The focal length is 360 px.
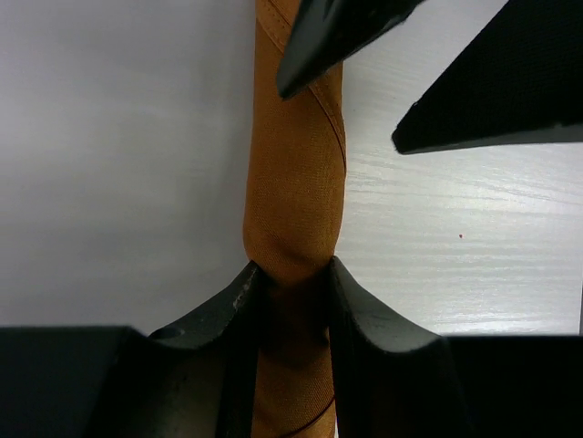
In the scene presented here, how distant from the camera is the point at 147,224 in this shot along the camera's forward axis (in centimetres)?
14.0

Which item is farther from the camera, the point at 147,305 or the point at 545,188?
the point at 545,188

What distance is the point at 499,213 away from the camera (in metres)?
0.19

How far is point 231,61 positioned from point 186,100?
26mm

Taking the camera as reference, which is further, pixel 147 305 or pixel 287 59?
pixel 147 305

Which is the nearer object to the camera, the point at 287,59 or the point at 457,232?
the point at 287,59

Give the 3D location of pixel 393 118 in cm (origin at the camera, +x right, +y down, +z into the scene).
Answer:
(4.7, -5.0, 17.3)

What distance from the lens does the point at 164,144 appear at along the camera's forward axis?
0.466ft

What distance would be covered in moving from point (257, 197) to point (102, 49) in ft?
0.27

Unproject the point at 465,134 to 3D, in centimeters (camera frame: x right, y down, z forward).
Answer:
(5.1, -2.6, 10.8)

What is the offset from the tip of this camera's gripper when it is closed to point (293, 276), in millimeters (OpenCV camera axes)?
(1, 1, -20)

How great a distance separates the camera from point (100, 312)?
0.14 metres

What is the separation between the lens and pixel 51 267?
130 mm

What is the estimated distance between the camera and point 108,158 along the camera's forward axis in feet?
0.45

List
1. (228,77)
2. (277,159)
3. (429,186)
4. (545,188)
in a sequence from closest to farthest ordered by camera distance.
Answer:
(277,159), (228,77), (429,186), (545,188)

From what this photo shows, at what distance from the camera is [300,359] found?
13.4 centimetres

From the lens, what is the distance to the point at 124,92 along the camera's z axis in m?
0.14

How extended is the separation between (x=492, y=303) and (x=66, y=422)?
206mm

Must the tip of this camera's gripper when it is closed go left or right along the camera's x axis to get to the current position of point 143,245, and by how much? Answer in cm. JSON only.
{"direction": "left", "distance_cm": 5.8}

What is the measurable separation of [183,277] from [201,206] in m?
0.03

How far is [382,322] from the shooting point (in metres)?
0.08

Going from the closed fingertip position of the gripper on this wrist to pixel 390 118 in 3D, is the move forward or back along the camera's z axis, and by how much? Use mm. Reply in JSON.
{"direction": "forward", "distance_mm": 23}

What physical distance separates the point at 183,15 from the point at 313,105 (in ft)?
0.23

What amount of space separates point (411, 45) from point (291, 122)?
92mm

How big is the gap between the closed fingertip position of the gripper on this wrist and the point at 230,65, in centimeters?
8.8

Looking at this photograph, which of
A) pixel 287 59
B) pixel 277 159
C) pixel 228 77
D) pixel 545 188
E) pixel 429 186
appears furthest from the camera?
pixel 545 188

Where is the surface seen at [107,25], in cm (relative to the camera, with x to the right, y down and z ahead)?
(-7.3, -7.5, 13.5)
